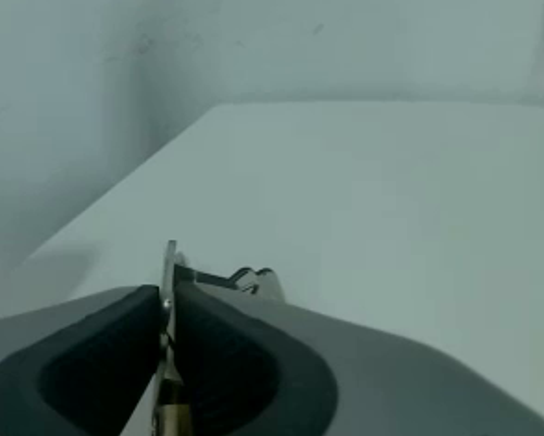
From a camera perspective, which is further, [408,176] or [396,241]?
[408,176]

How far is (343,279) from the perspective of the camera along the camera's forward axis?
214mm

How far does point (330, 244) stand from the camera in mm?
235

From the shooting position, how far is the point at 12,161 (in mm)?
553

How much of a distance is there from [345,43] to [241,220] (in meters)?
0.294

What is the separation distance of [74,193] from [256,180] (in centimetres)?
76.9

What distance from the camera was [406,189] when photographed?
262 mm

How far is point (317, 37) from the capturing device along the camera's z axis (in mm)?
363

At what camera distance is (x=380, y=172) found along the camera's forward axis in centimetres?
28.4

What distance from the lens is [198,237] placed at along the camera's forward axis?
252 mm

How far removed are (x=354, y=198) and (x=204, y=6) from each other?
38.2 centimetres

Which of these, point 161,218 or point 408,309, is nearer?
point 408,309

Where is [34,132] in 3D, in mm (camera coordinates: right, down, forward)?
(-675, -223, 584)

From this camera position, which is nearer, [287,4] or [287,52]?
[287,4]

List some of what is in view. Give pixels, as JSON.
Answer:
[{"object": "metal clip", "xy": [235, 281]}]

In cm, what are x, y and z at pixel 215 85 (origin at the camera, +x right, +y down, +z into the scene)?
(-9.3, -24.0, 46.7)

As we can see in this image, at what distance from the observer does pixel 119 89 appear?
1.818ft

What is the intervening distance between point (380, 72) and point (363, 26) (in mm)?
68
